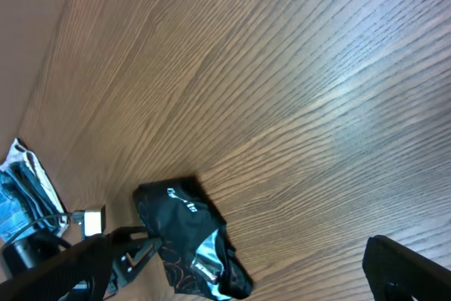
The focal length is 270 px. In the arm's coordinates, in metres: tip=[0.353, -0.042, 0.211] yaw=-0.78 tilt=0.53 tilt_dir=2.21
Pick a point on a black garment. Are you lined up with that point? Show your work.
Black garment: at (182, 218)
Going straight down, the gripper lands at: (349, 119)
Gap right in the image ≈ -0.215 m
Gap up in the image ≈ -0.179 m
Image right, in the arm's axes = (cos(yaw), sin(yaw)) = (cos(-0.78), sin(-0.78)) = (0.711, -0.703)
Image up, in the arm's axes = (-sin(yaw), cos(yaw)) = (0.703, 0.711)
Move = gap right × image right + gap up × image up = -0.215 × (0.711, -0.703) + (-0.179) × (0.703, 0.711) = (-0.279, 0.024) m
Goal = tip + move = (0.353, -0.042) + (-0.279, 0.024) = (0.074, -0.018) m
Length of the move = √((-0.279)² + 0.024²) = 0.280 m
Lined up (within 0.02 m)? 0.280 ≥ 0.02, so no
